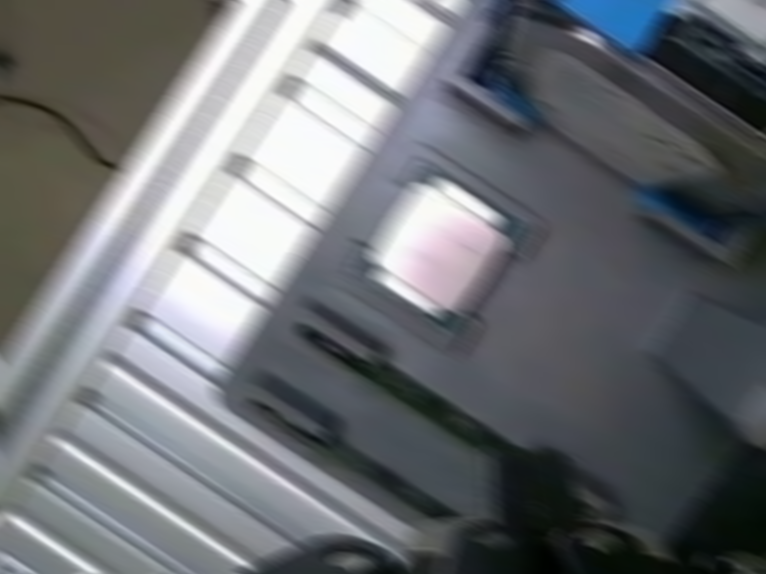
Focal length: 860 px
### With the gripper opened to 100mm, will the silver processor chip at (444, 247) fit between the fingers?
yes

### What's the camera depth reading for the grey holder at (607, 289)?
353mm

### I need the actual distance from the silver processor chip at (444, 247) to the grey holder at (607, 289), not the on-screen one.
71mm

